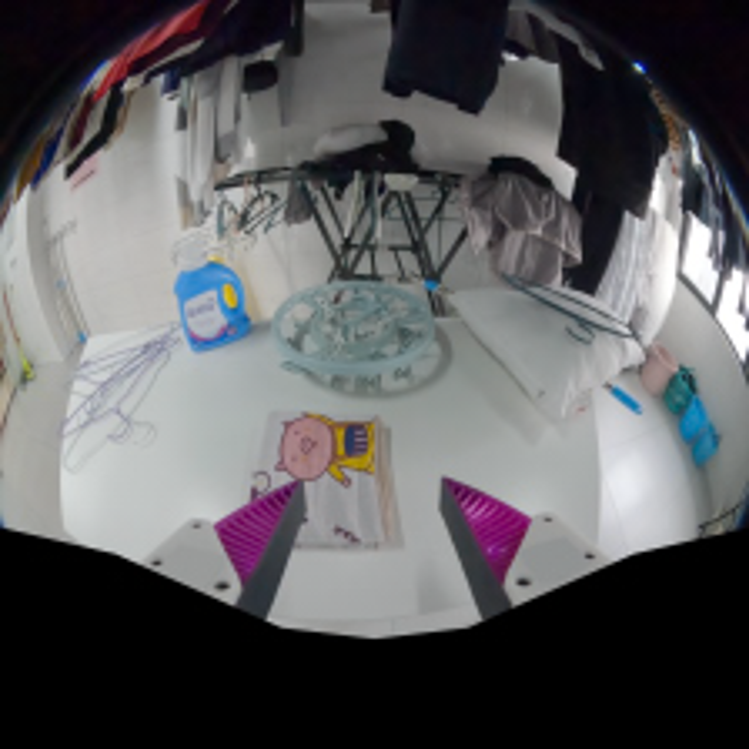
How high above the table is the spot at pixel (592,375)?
around 9.9 centimetres
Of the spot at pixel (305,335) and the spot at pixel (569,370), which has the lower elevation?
the spot at pixel (305,335)
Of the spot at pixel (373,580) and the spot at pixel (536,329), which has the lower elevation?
the spot at pixel (373,580)
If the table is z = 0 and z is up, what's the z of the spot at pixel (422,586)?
around 0.0 centimetres
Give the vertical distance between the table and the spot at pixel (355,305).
around 5.5 centimetres
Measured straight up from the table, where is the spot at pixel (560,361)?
around 11.2 centimetres
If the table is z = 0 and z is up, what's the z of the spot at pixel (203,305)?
around 10.5 centimetres
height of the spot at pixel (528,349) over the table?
around 9.7 centimetres
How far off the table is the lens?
around 36.4 centimetres
